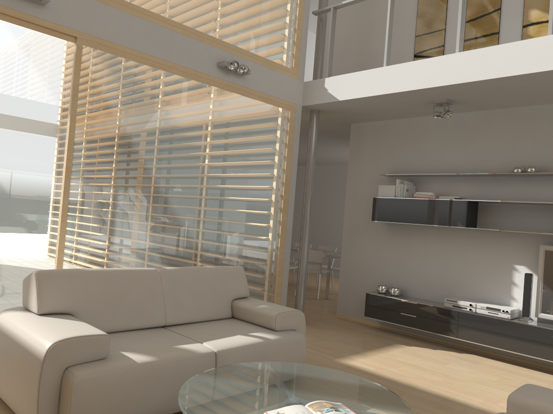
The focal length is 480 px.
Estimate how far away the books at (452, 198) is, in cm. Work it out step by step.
Edges: (438, 197), (462, 198)
Actual size ≈ 27.9 cm
Size in pixels = √((462 − 438)² + (198 − 197)²) = 24 px
Distance = focal length × actual size ÷ size in pixels = 480 × 27.9 ÷ 24 = 558.0 cm
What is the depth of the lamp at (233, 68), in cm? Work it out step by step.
Edges: (217, 62), (250, 72)
Actual size ≈ 35.8 cm
Size in pixels = √((250 − 217)² + (72 − 62)²) = 34 px
Distance = focal length × actual size ÷ size in pixels = 480 × 35.8 ÷ 34 = 505.4 cm
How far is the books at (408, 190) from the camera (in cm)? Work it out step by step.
Edges: (409, 181), (409, 197)
Actual size ≈ 19.4 cm
Size in pixels = 197 − 181 = 16 px
Distance = focal length × actual size ÷ size in pixels = 480 × 19.4 ÷ 16 = 582.0 cm
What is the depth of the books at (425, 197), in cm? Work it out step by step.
Edges: (413, 196), (439, 197)
Actual size ≈ 30.5 cm
Size in pixels = √((439 − 413)² + (197 − 196)²) = 26 px
Distance = focal length × actual size ÷ size in pixels = 480 × 30.5 ÷ 26 = 563.1 cm
